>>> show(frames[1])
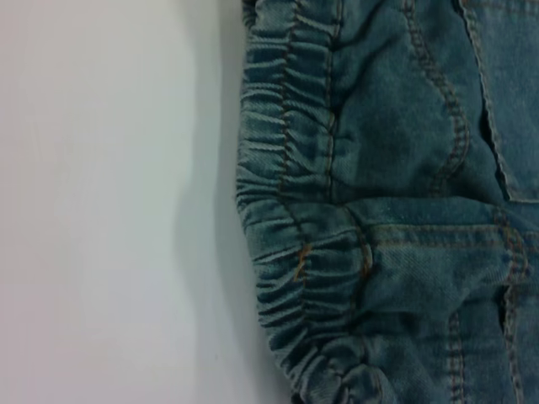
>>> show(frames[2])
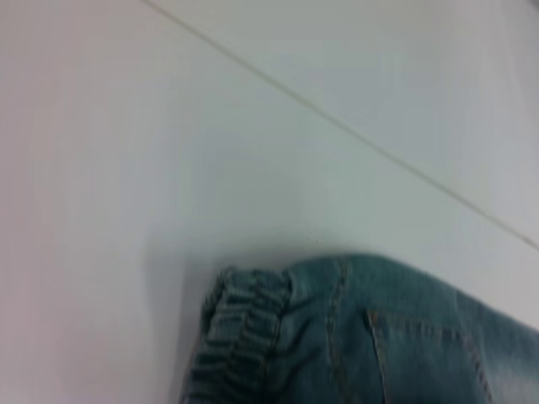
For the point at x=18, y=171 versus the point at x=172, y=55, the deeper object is the point at x=172, y=55.
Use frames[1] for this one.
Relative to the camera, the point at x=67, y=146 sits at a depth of 7 inches.
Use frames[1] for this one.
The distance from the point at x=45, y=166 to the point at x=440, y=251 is 6 inches.
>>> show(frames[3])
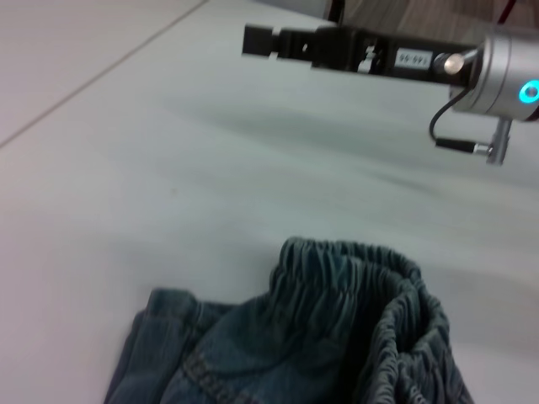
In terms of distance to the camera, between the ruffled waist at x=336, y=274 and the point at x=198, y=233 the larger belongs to the point at x=198, y=233.
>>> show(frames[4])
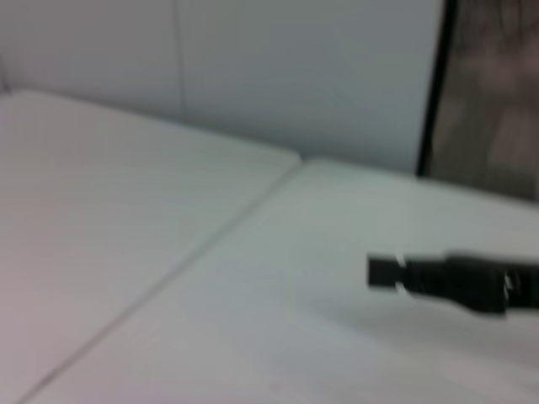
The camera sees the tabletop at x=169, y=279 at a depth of 19 inches.
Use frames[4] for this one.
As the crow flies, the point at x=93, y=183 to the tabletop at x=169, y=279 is 9 inches.
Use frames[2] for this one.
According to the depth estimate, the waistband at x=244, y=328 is 10 inches from the camera.
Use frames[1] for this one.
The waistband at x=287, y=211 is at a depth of 8 inches.
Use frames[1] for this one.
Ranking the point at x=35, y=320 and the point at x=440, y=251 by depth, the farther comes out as the point at x=440, y=251.
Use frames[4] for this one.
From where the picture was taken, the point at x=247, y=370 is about 16 inches away.
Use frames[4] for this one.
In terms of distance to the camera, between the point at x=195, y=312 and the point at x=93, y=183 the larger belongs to the point at x=93, y=183.
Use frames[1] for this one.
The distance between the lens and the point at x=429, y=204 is 8 inches.
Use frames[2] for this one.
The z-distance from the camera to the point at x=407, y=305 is 14 inches.
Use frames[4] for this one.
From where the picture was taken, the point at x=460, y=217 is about 24 inches away.
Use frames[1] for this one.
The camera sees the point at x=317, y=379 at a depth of 7 inches.
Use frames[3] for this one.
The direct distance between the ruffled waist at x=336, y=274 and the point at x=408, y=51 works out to 5 inches.
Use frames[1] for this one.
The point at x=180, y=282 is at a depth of 7 inches.
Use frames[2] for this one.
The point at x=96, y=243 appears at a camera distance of 10 inches.
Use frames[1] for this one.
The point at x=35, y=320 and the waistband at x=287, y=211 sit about 4 inches from each other.
